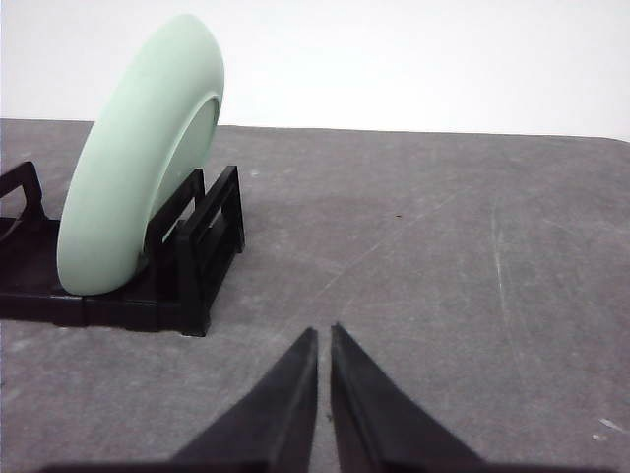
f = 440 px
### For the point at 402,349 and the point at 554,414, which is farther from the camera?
The point at 402,349 sits farther back.

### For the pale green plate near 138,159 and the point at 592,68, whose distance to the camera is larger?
The point at 592,68 is deeper.

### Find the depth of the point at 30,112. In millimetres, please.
I'd say 707mm.

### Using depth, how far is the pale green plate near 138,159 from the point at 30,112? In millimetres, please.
The distance is about 629mm.

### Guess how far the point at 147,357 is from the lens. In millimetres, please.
I'd say 282mm.

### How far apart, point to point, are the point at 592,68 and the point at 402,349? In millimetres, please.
Just about 558mm.

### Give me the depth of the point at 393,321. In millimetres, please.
Approximately 314mm.

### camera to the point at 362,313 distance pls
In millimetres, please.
Depth: 320mm.

